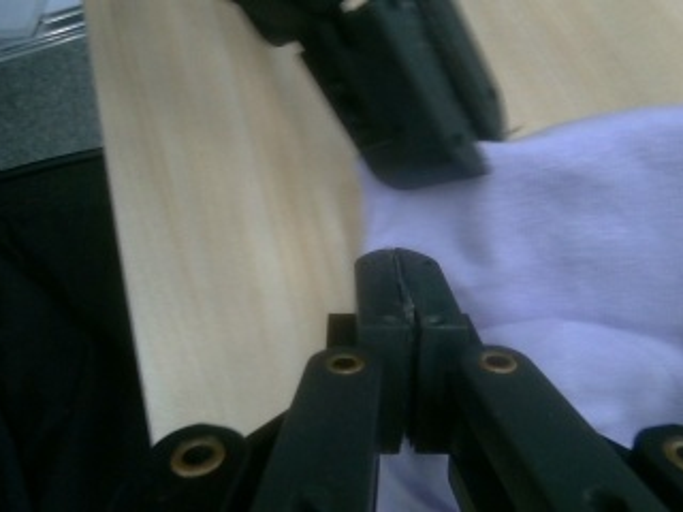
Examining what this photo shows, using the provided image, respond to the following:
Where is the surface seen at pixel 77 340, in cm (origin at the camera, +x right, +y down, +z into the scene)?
(-12.3, 3.9, 21.8)

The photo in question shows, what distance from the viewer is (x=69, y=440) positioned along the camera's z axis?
0.196m

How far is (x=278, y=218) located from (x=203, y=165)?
0.030 meters

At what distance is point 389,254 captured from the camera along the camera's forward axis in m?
0.096

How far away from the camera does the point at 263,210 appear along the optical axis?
0.132m

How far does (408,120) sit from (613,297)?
6.4cm

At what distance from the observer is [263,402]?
11.3cm

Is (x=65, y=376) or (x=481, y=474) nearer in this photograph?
(x=481, y=474)

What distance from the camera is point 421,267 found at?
9.0 cm

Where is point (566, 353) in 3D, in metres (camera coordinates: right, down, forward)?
(0.042, 0.018, 0.085)

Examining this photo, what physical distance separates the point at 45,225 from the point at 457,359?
11.61 inches

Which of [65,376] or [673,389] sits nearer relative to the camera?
[673,389]

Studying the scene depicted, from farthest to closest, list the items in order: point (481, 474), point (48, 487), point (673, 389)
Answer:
point (48, 487) > point (673, 389) > point (481, 474)

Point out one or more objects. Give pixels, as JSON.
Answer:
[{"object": "cloth", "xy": [634, 246]}]

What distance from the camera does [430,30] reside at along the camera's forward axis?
0.086 m

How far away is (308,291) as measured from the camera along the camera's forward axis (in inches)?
4.83

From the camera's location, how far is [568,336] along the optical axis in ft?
0.284

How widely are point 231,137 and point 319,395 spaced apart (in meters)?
0.102
